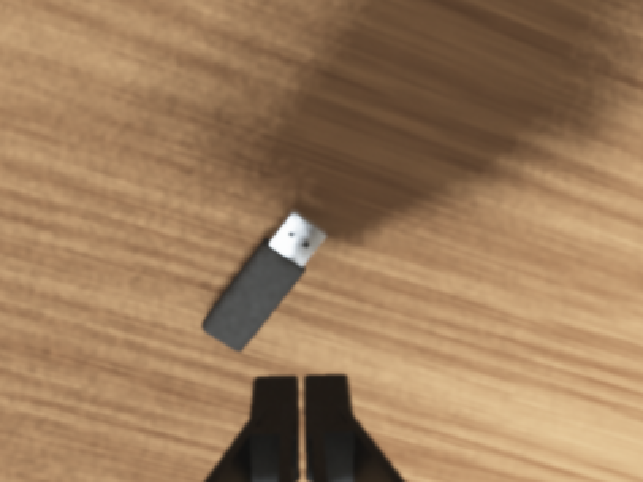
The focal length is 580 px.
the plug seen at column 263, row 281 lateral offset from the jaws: 10 mm to the left
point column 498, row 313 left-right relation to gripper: right
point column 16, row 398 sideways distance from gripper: 90 mm to the left
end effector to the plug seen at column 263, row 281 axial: 44 mm
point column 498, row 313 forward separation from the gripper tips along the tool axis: 52 mm
